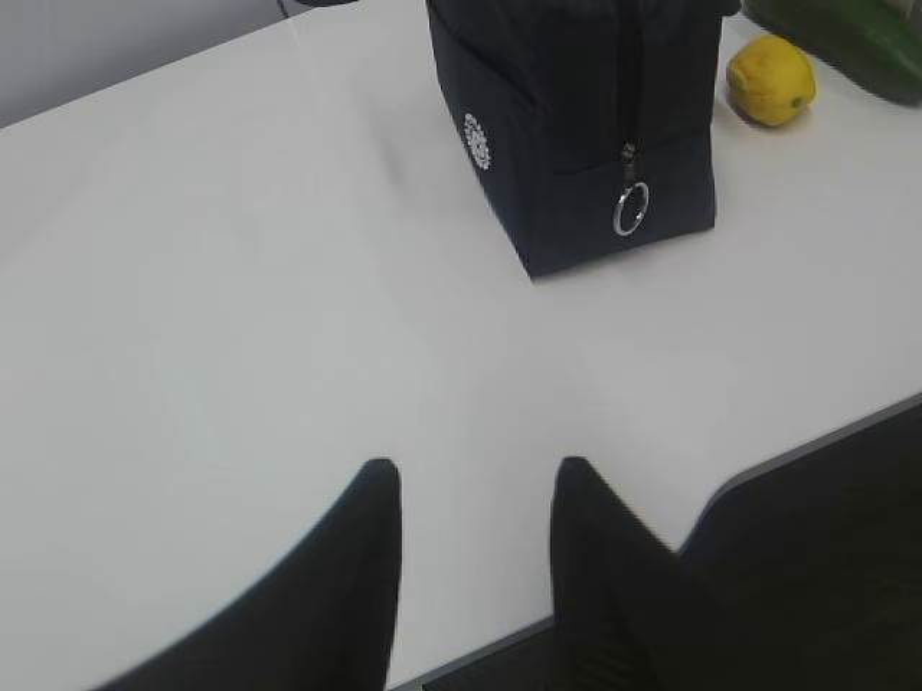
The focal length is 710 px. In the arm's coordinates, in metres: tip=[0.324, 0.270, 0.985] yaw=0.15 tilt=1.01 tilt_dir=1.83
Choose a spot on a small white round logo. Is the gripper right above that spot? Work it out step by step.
Small white round logo: at (476, 136)
Going straight down, the gripper lands at: (544, 687)
Gap right in the picture ≈ -0.015 m
Gap up in the picture ≈ 0.228 m
Picture right, in the arm's axes = (cos(yaw), sin(yaw)) = (cos(0.15), sin(0.15)) = (0.989, 0.149)
Picture up, in the arm's axes = (-sin(yaw), cos(yaw)) = (-0.149, 0.989)
Move = gap right × picture right + gap up × picture up = -0.015 × (0.989, 0.149) + 0.228 × (-0.149, 0.989) = (-0.049, 0.223) m
Target = tip + move = (0.324, 0.270) + (-0.049, 0.223) = (0.275, 0.493) m
Distance to move = √((-0.049)² + 0.223²) = 0.228 m
Lined up (within 0.02 m)? 0.228 ≥ 0.02, so no
